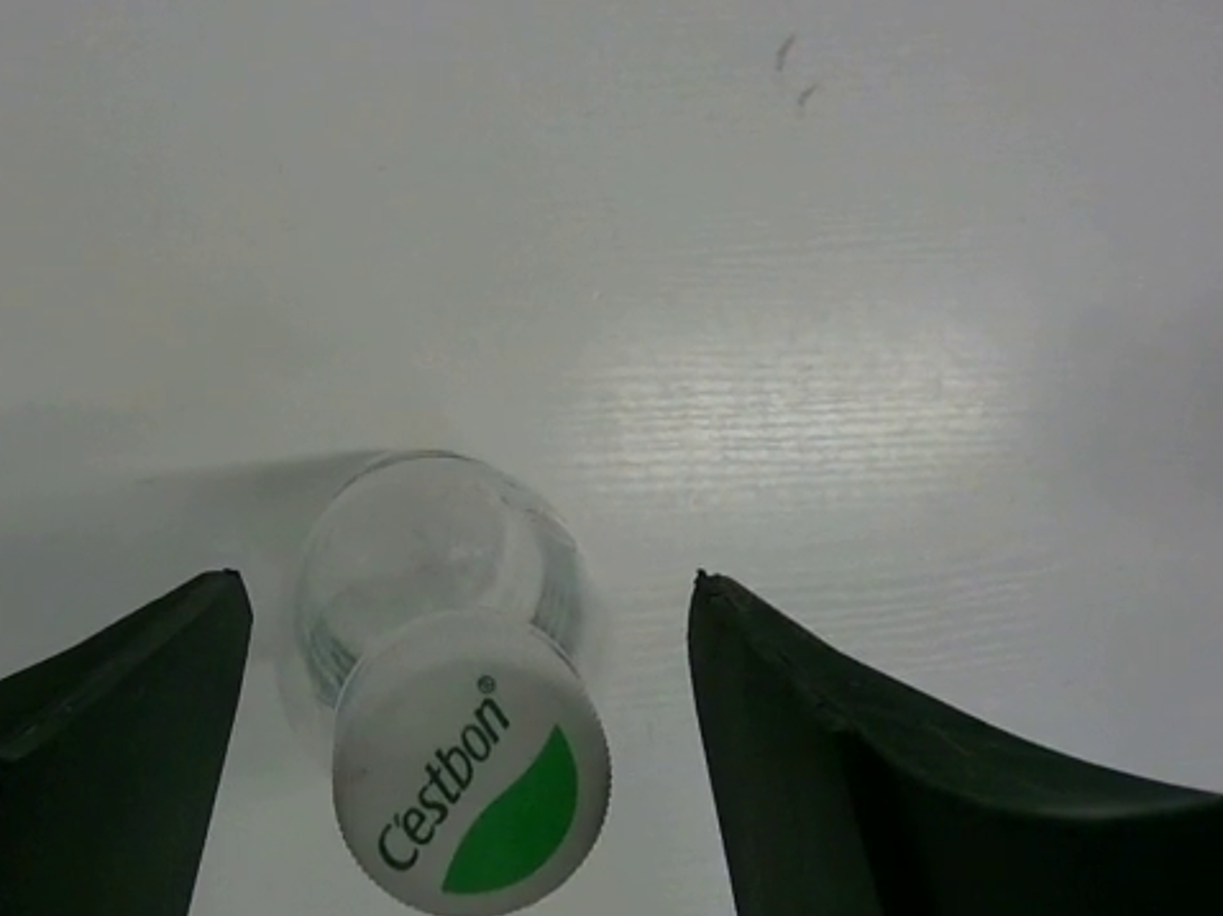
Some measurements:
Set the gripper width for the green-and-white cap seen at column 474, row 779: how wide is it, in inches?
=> 1.2 in.
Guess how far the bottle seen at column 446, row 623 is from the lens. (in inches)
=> 4.6 in.
